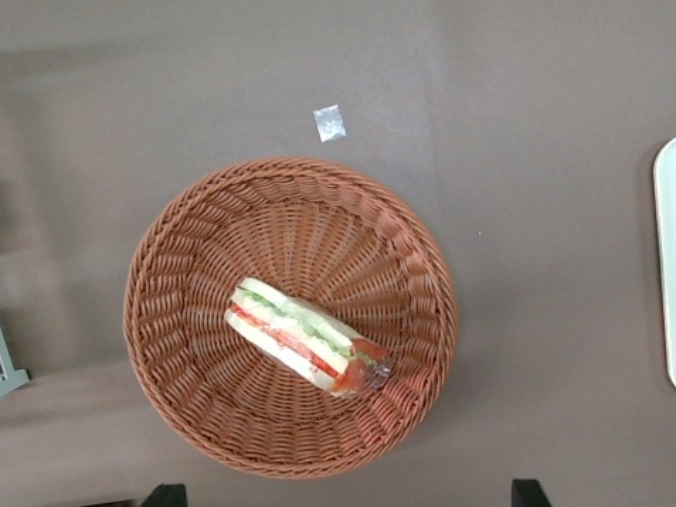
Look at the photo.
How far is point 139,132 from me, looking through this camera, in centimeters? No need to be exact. 54 centimeters
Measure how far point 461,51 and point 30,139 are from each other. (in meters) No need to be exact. 0.41 meters
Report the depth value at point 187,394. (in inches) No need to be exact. 21 inches
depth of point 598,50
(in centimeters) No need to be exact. 51 centimeters
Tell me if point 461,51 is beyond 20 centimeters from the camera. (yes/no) yes
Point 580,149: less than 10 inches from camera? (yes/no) no
